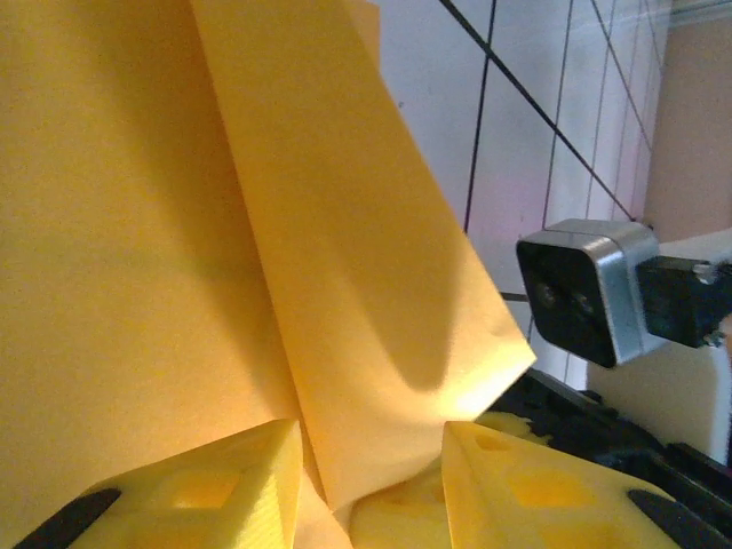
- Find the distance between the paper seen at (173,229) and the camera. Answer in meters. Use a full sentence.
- The distance from the camera to the paper seen at (173,229) is 0.088 m.
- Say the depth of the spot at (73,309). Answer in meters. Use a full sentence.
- The camera depth at the spot at (73,309) is 0.076 m.
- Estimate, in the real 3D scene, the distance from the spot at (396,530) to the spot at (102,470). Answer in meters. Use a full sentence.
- Measured in 3D, the distance from the spot at (396,530) to the spot at (102,470) is 0.081 m.
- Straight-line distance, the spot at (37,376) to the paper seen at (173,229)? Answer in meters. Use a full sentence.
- Measured in 3D, the distance from the spot at (37,376) to the paper seen at (173,229) is 0.034 m.
